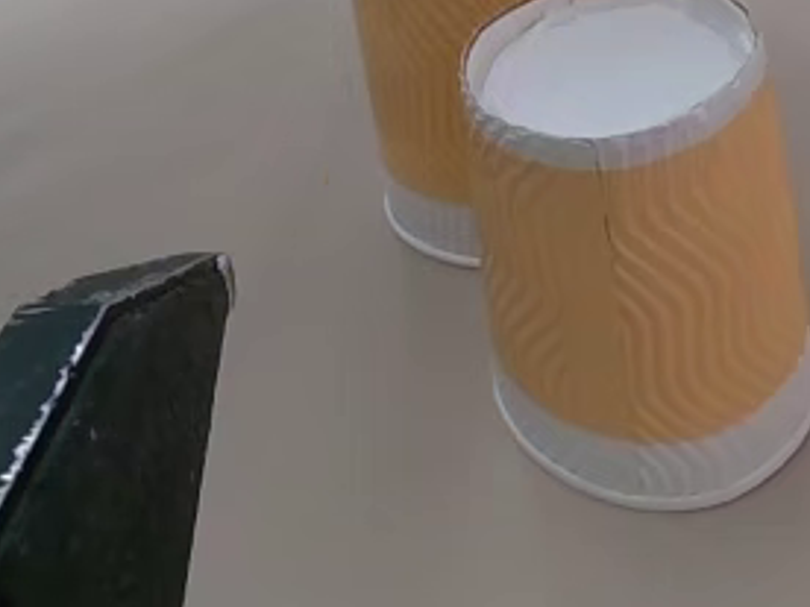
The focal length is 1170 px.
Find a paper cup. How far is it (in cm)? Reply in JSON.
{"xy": [629, 180], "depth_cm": 18.6}
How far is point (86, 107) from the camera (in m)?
0.380
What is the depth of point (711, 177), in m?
0.190
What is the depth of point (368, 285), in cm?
29.3
